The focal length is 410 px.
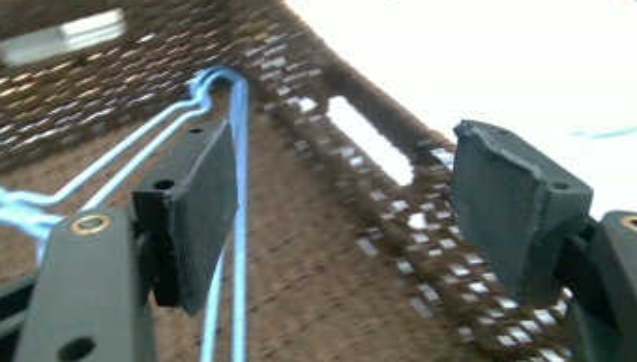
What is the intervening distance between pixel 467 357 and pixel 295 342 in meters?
0.10

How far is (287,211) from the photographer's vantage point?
297 millimetres

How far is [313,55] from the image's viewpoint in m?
0.26

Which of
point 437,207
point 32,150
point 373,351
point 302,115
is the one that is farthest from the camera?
point 32,150

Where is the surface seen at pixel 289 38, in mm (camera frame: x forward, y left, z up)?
(278, 20, 97)

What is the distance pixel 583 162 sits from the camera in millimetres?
350

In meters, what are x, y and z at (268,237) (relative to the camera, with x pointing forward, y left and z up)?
(0.283, 0.034, -0.039)

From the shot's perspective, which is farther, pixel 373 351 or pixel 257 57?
pixel 257 57

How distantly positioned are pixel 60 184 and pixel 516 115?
39.4 centimetres

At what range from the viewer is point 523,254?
85 mm

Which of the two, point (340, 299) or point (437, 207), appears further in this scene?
point (340, 299)

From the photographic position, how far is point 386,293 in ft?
0.85

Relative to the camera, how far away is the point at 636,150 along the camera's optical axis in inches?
14.29

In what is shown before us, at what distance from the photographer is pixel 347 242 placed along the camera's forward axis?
0.28 meters

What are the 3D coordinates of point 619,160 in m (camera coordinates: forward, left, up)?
(0.355, -0.264, 0.018)

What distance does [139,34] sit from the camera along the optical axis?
0.32m

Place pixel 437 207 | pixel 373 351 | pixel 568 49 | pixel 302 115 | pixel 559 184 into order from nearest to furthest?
pixel 559 184 < pixel 437 207 < pixel 373 351 < pixel 302 115 < pixel 568 49

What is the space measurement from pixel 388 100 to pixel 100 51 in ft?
0.75

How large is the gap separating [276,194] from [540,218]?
0.783ft

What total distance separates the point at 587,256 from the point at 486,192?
0.092 ft

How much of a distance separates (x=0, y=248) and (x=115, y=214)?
0.845 ft

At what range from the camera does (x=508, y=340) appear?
8.03 inches

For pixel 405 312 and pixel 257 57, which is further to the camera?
pixel 257 57
